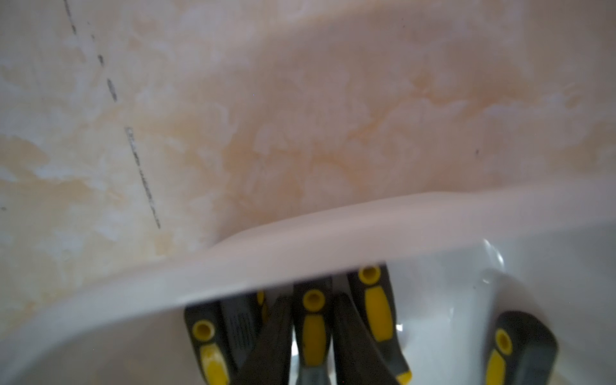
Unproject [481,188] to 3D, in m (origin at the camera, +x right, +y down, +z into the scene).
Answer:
(0.075, -0.001, 0.093)

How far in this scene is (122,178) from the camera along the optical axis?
93 millimetres

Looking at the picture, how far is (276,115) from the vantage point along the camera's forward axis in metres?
0.090

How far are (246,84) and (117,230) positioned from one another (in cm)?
8.2

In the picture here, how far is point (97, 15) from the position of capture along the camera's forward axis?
0.087m

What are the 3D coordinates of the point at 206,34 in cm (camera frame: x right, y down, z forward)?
(-4.1, -5.9, 8.8)

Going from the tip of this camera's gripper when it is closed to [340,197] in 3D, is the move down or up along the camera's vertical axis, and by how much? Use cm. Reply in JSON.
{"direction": "up", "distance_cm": 4.8}

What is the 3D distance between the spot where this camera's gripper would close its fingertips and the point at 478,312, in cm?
7.7

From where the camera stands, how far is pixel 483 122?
9.0 cm

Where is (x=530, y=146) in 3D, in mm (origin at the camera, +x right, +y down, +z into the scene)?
(94, -17, 91)

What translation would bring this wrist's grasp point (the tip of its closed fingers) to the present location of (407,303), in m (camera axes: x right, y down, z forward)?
(0.044, -0.004, 0.002)

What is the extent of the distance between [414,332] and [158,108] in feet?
0.474

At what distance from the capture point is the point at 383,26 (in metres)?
0.087

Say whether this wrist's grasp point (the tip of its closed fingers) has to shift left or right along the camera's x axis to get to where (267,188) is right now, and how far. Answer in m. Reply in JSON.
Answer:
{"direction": "left", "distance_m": 0.018}

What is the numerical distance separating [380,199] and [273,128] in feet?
0.176

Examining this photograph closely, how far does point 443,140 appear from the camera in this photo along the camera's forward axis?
0.091 meters

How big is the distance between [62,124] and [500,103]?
0.605 feet

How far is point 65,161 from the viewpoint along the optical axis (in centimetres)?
9.3

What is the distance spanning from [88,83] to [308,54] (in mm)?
92

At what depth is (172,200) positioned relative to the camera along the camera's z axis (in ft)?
0.308

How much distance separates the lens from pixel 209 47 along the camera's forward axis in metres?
0.088

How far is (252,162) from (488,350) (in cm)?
13.0
